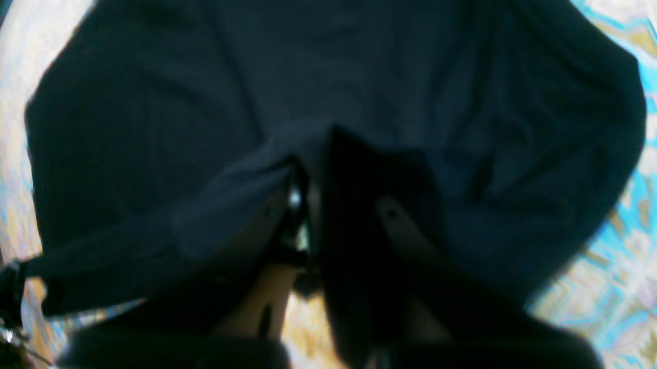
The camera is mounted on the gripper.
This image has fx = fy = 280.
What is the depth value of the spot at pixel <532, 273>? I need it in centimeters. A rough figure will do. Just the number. 14
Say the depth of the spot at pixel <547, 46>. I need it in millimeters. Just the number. 134
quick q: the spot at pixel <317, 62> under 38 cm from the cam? yes
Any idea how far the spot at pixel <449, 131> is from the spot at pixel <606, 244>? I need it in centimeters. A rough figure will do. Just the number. 10
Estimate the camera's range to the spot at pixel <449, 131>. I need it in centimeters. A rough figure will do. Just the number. 15
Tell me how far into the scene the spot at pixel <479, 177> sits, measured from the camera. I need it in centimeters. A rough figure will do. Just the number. 15
